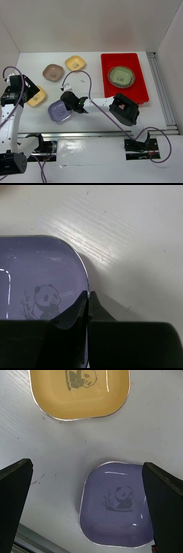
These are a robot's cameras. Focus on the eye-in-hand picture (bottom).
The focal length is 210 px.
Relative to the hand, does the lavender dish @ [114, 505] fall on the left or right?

Right.

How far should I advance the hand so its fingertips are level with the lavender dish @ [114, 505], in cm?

~6.2 centimeters.

